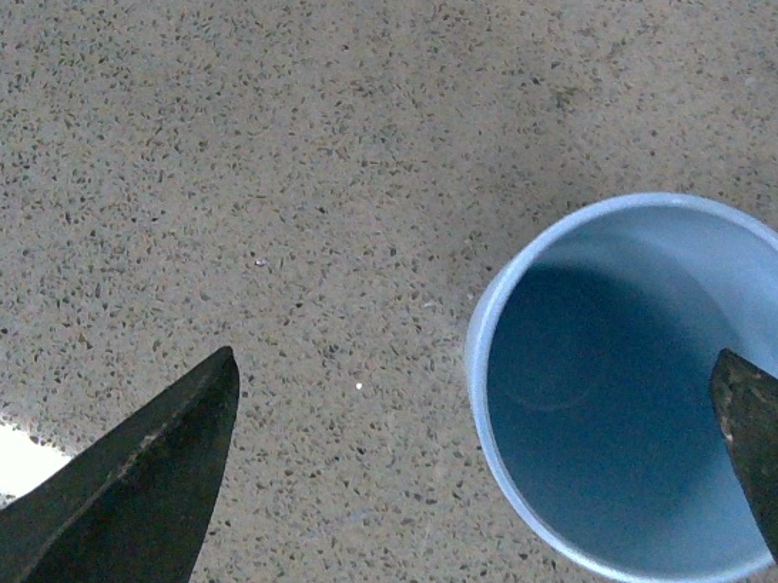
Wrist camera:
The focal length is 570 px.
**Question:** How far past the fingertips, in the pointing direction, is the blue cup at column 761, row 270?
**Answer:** 2.7 cm from the fingertips.

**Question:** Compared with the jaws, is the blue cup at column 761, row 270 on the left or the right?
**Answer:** I'm going with right.

